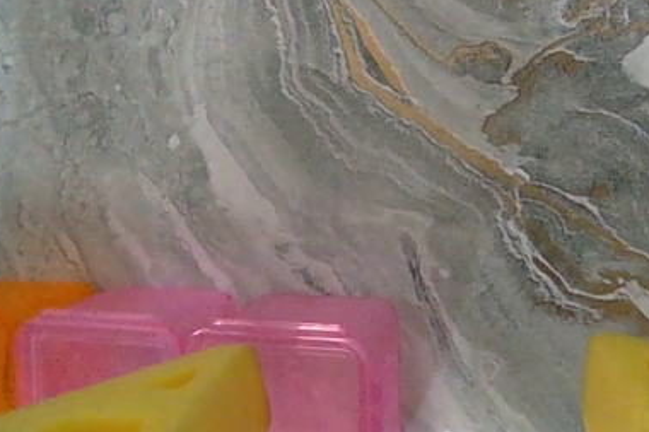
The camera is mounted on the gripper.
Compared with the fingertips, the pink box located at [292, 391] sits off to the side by 1.9 centimetres to the left.
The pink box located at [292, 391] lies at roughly 9.8 centimetres from the camera.
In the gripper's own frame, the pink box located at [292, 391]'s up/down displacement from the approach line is 0.6 centimetres down.
